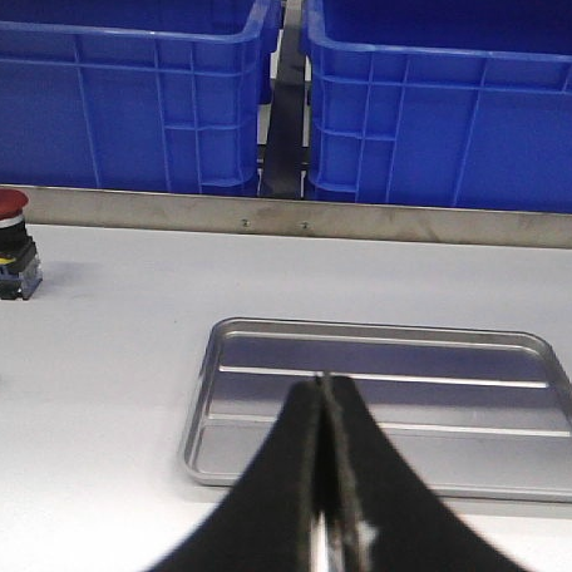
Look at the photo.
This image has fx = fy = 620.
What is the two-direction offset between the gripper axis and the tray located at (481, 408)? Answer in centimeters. right: 10.1 centimeters / down: 15.3 centimeters
